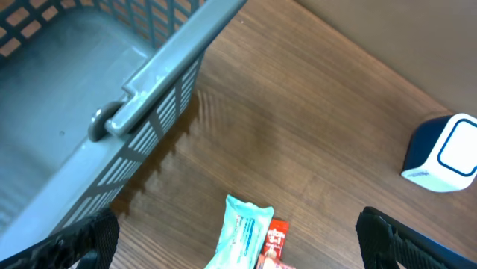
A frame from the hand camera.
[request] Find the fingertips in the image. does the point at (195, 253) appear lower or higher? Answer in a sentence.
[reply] The point at (195, 253) is lower in the image.
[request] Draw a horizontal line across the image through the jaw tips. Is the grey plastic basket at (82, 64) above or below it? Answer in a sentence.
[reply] The grey plastic basket at (82, 64) appears above the jaw tips in the image.
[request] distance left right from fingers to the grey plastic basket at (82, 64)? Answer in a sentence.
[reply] The side offset from the fingertips to the grey plastic basket works out to 0.237 m left.
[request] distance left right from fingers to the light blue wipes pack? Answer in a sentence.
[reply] The side offset from the fingertips to the light blue wipes pack works out to 0.014 m right.
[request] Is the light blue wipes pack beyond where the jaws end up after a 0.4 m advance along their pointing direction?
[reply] no
